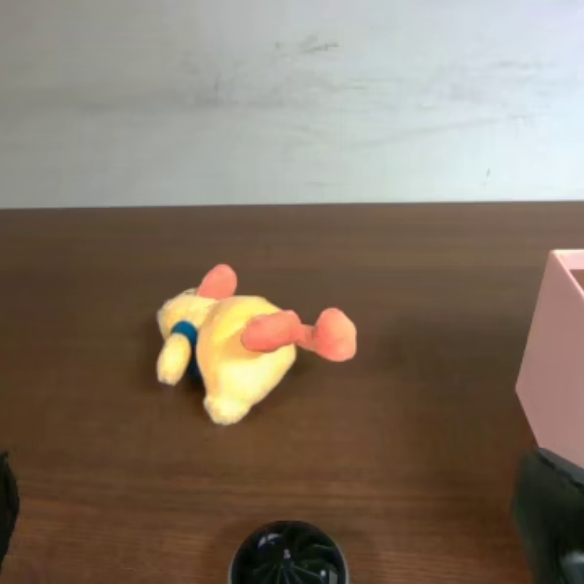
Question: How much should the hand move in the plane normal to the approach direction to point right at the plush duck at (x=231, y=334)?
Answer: The in-plane displacement from the gripper axis to the plush duck at (x=231, y=334) amounts to 2.2 centimetres left and 9.1 centimetres down.

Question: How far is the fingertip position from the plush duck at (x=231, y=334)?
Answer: The fingertips are 22.5 centimetres from the plush duck at (x=231, y=334).

